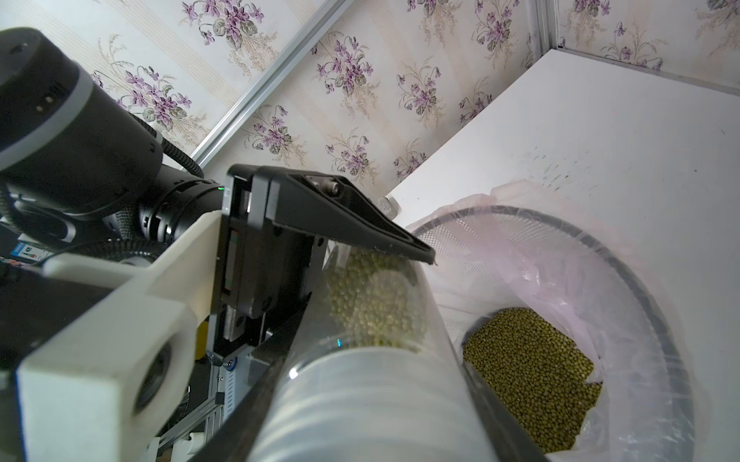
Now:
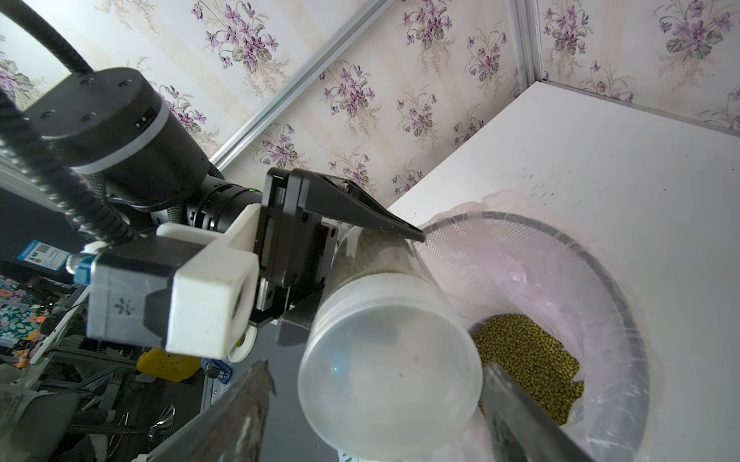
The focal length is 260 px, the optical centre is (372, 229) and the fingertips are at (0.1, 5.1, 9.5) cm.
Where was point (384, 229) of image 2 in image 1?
[380, 248]
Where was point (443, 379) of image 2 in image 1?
out of view
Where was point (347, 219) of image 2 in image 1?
[332, 235]
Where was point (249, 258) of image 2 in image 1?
[175, 311]
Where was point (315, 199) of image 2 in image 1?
[288, 209]
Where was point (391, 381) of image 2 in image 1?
out of view
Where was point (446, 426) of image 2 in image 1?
out of view
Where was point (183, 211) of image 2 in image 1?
[135, 216]
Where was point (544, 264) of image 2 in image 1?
[562, 265]
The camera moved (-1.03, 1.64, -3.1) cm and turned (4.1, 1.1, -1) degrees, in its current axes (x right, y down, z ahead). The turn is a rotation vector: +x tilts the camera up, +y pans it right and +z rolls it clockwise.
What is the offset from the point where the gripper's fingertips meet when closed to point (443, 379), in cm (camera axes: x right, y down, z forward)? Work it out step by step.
Same point in image 1: out of view, so can't triangulate
Depth by eye: about 8.9 cm
Right of the camera: about 2.4 cm
Down from the camera: about 4.8 cm
From the fingertips = (right, down, depth) - fingertips = (2.4, 4.8, 8.9) - (0.1, 5.1, 9.5) = (2.3, -0.3, -0.6) cm
Between the fingers? maybe
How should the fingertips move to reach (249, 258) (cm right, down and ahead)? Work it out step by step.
Same point in image 1: (175, 311)
Lens distortion: small
Corrected for the turn = (175, 311) rotated by (-4.1, -1.1, 1) degrees = (160, 330)
Disparity in x = 160 - 249 = -89 px
Pixels from centre = 160 - 372 = -212 px
Depth = (focal length * move right - pixels from centre * move ahead) / disparity = (260 * (-1.03) - (-212) * (-3.1)) / (-89) = (-267.8 - 657.2) / (-89) = -925 / (-89) = 10.4 cm
Right of the camera = (x - centre x) * depth / focal length = (249 - 372) * 10.4 / 260 = -4.9 cm
Down from the camera = (y - centre y) * depth / focal length = (258 - 229) * 10.4 / 260 = 1.2 cm
From the fingertips = (right, down, depth) - fingertips = (-4.9, 1.2, 10.4) - (0.1, 5.1, 9.5) = (-5.0, -3.9, 0.9) cm
Between the fingers? no
